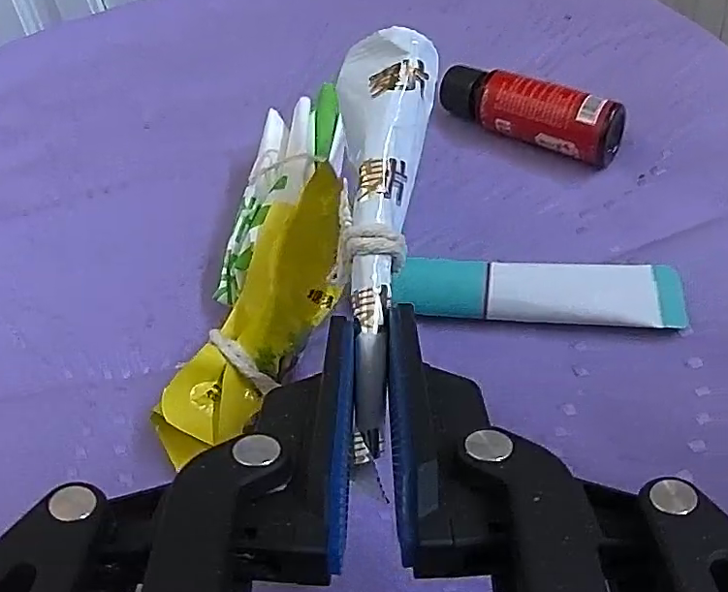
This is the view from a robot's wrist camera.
the red bottle at (541, 116) or the white wrapper at (386, 155) farther away: The red bottle.
camera-to-spot at (173, 345) distance: 17.8 cm.
the spot at (444, 250) camera depth: 18.6 cm.
the spot at (362, 16) behind the spot at (19, 506) (depth): 14.1 cm.
the spot at (251, 253) or the spot at (90, 197) farther away: The spot at (90, 197).
